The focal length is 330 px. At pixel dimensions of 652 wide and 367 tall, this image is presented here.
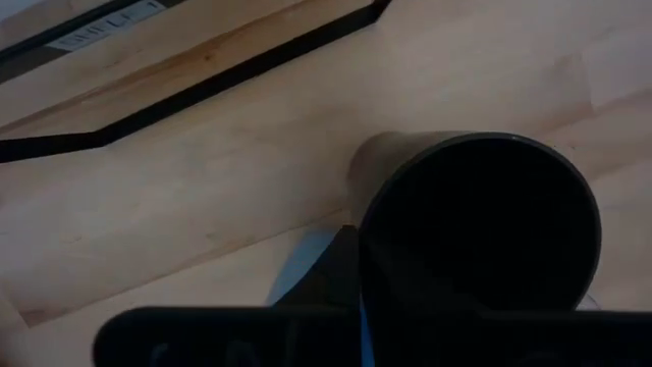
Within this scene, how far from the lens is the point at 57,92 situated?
21.3 centimetres

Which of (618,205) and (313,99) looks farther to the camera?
(618,205)

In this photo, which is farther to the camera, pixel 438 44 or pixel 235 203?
pixel 235 203

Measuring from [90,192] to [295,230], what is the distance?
0.483 feet

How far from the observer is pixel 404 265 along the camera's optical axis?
0.248ft

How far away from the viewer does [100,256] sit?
0.242 metres

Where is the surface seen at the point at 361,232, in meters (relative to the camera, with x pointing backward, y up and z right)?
(-0.098, -0.014, 0.010)

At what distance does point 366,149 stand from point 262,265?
11.6 centimetres

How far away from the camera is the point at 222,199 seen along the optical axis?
0.768ft

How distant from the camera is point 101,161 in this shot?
8.84 inches

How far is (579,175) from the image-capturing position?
0.100 m

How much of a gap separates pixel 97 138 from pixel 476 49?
0.847 feet

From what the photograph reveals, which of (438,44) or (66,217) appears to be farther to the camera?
(66,217)

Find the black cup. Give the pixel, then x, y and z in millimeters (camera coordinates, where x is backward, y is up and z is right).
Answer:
(479, 240), at (-153, -25, 70)

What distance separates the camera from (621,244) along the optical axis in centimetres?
25.4

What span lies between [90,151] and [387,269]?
0.234 metres

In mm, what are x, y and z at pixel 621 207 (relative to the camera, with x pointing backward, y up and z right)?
(-246, -15, 222)

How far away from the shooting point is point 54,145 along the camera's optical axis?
0.608 feet
